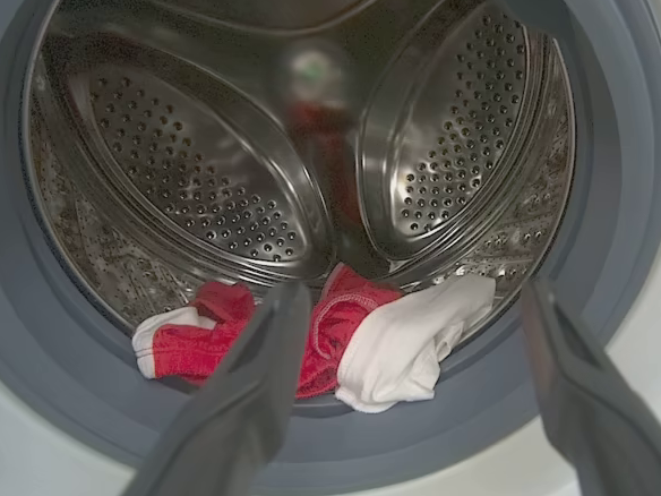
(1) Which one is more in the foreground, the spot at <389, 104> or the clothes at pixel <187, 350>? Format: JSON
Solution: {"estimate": "clothes at pixel <187, 350>"}
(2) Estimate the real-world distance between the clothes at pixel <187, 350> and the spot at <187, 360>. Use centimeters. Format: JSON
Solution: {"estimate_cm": 0.6}
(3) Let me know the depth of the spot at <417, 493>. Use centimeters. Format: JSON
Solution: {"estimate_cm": 32.5}
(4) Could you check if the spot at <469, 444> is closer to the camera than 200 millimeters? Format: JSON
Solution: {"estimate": false}
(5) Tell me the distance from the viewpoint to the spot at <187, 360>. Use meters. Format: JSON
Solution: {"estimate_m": 0.333}
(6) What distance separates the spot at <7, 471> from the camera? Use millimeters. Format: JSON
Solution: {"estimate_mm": 294}
